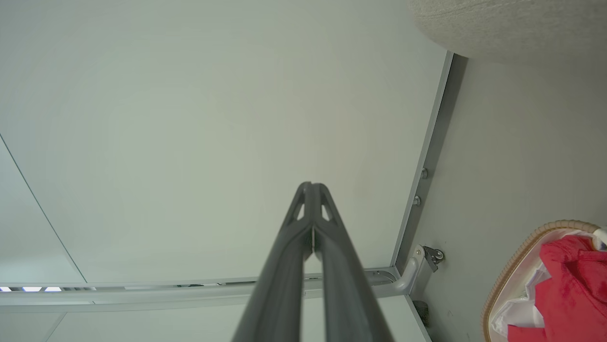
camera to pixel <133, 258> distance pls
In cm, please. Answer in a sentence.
In camera coordinates, pixel <133, 258> has a depth of 81.8 cm.
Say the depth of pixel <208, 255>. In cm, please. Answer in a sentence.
The camera is separated from pixel <208, 255> by 83.7 cm.
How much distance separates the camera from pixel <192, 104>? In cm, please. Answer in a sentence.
Pixel <192, 104> lies at roughly 60.6 cm from the camera.
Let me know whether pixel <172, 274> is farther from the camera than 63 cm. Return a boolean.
true
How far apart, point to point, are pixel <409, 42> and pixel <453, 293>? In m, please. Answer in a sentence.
The distance of pixel <409, 42> from pixel <453, 293> is about 0.723 m.
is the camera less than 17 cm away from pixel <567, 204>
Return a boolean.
false
